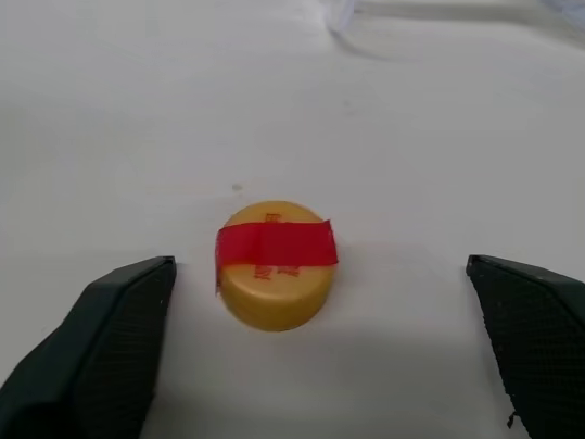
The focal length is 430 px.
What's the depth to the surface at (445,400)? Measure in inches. ~3.5 inches
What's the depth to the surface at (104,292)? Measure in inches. ~2.8 inches
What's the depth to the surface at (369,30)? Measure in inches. ~7.2 inches
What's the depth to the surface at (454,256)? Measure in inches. ~4.3 inches
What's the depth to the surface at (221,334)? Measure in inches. ~3.7 inches
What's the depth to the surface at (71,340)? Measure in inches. ~2.4 inches
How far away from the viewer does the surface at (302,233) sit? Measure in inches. ~3.7 inches
